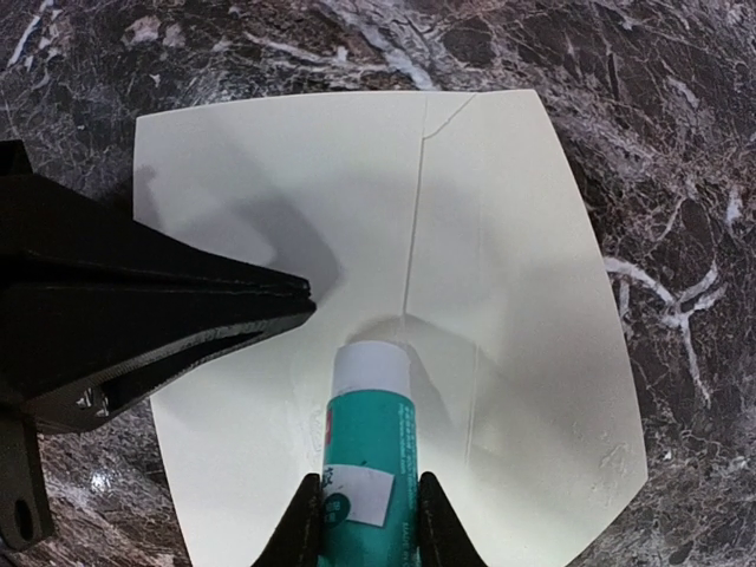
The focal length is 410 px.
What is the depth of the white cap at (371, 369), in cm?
11.1
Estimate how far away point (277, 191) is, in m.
0.115
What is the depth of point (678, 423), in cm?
12.0
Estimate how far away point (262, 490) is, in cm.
12.6
